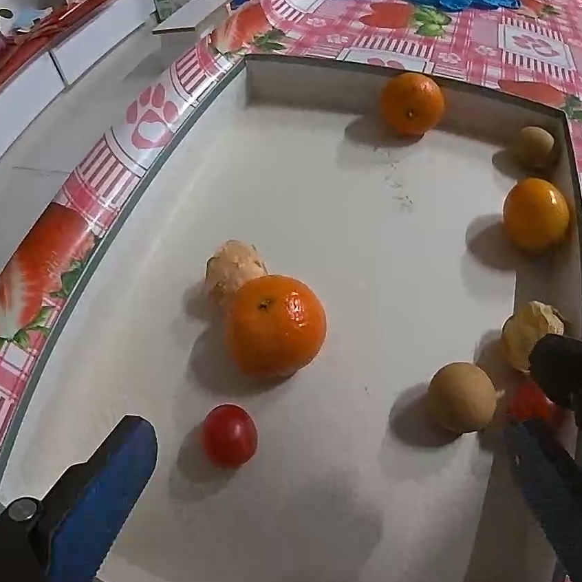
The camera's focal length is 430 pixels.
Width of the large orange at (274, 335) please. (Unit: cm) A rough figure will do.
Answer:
4 centimeters or so.
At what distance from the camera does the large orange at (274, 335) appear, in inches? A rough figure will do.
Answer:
It's roughly 6 inches from the lens.
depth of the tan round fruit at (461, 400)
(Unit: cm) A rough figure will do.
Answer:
The tan round fruit at (461, 400) sits about 14 centimeters away.
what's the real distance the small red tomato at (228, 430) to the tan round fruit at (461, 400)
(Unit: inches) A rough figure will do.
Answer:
3 inches
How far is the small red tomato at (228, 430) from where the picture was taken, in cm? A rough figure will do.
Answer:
I'd say 14 centimeters.
